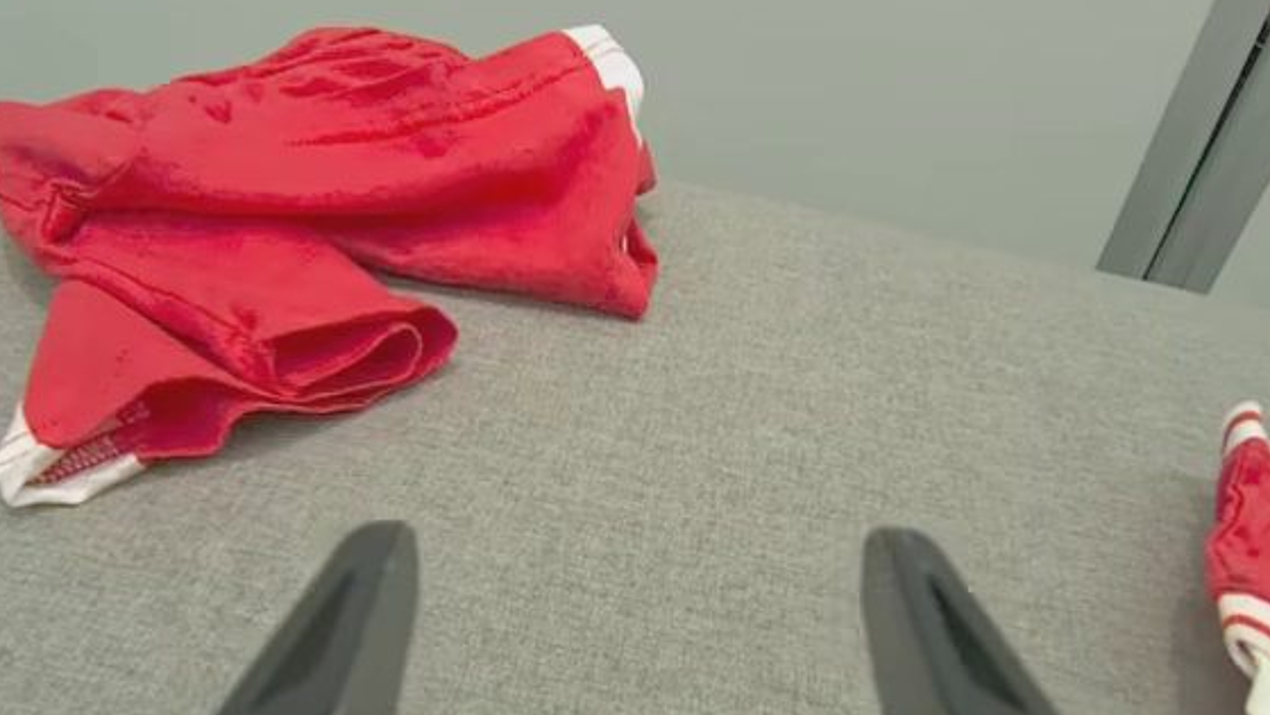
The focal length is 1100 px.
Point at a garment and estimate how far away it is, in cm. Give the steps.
Location: (207, 194)
Opposite edges: (55, 298), (649, 162)
Span in pixels = √((649 − 55)² + (298 − 162)²) = 609 px
Physical span ≈ 16.3 cm
Depth = focal length × physical span / span in pixels = 1100 × 16.3 / 609 = 29.4 cm
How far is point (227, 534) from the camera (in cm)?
23.1
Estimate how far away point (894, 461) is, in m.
0.278
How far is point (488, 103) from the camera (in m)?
0.341
